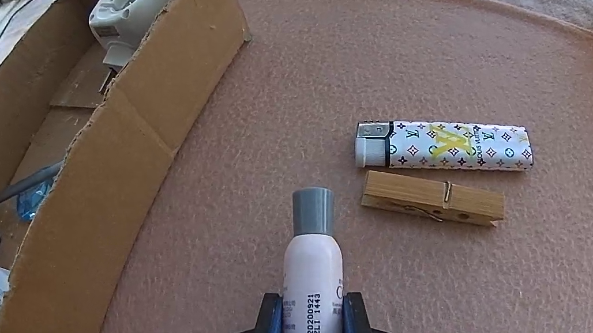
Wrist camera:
Suppose the image is mirrored top-to-bottom; is the patterned lighter then positioned lower in it than the wooden clothespin? yes
Reading the image line by line, starting at the top like a page of text, which of the wooden clothespin or the patterned lighter comes earlier? the patterned lighter
If the wooden clothespin swapped spots with whatever lies at the centre of the frame, would the wooden clothespin head left or right? left
From which side should air be blown at the wooden clothespin to move it toward the photo's middle, right or left? right
A card covers exactly one half of the image, left or right. Which half must it be if the part of the cardboard box at (42,106) is hidden? left
To set a sponge in the same half of the image as the part of the cardboard box at (42,106), should the robot put it in the left or right half? left
